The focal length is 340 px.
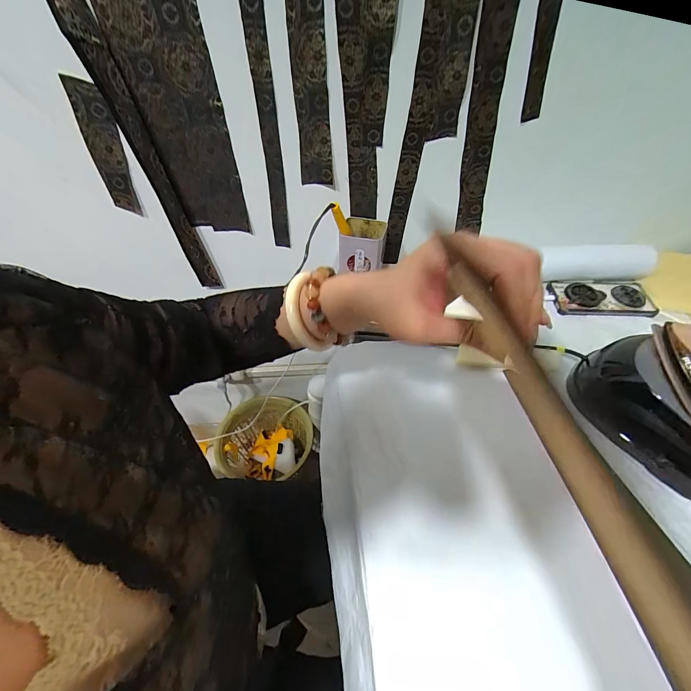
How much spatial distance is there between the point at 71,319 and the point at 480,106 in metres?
0.534

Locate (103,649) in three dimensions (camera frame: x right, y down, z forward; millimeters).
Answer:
(-120, 151, 169)

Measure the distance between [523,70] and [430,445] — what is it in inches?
19.64

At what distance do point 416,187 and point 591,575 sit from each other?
0.544m

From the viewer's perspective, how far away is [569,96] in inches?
17.82

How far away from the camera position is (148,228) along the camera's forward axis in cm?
57.6

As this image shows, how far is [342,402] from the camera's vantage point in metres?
0.519

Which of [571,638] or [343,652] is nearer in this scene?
[571,638]

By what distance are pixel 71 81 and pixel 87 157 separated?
9.6 centimetres

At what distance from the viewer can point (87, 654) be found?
16.3 centimetres

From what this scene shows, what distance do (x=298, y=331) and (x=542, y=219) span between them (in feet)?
1.796

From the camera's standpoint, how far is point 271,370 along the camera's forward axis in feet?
2.979

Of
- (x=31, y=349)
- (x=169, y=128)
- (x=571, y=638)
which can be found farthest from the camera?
(x=169, y=128)

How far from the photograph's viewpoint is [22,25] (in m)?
0.395

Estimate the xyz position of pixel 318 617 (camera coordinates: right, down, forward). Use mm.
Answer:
(-46, 463, 578)

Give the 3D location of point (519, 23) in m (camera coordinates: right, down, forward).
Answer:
(0.207, -0.384, 0.406)

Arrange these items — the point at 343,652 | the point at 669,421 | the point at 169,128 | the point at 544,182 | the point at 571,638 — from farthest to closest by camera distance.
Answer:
the point at 544,182 > the point at 169,128 > the point at 669,421 > the point at 343,652 > the point at 571,638

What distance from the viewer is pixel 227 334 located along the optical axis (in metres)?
0.355

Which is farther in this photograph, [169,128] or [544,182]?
[544,182]

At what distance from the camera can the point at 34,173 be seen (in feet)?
1.734

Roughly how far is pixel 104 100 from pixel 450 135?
0.466 m

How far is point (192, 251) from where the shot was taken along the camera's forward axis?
2.000 feet

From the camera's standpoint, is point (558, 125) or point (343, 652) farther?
point (558, 125)
